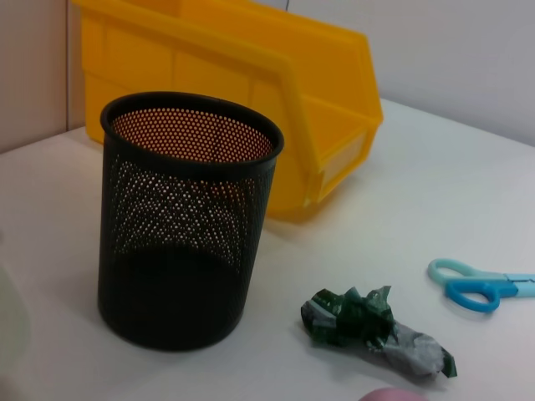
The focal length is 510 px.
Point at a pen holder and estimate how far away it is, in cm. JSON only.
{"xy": [183, 217], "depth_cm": 21.6}
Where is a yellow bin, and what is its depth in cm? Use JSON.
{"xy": [251, 83], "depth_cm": 32.4}
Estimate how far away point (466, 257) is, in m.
0.381
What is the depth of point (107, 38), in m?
0.368
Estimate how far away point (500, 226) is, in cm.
43.5
